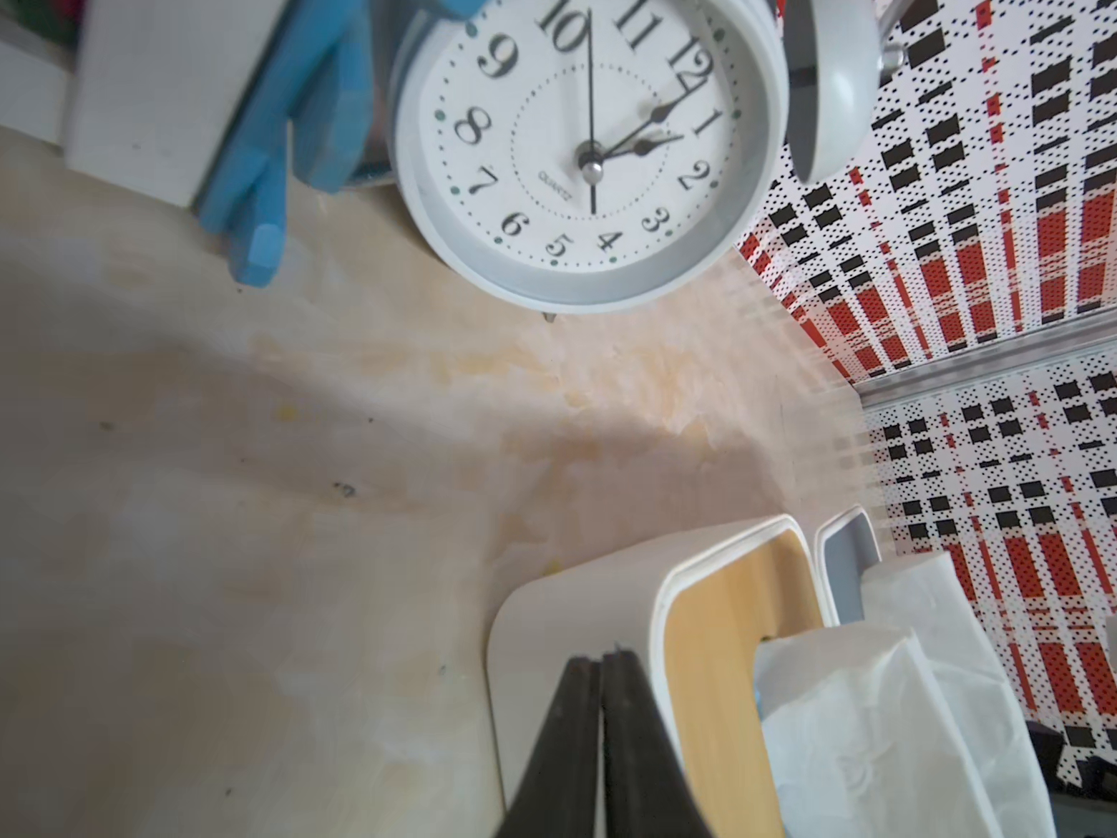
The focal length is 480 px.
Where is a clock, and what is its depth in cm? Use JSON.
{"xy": [587, 112], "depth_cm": 12.5}
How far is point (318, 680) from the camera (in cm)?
10.8
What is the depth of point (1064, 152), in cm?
42.0
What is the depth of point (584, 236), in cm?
15.9
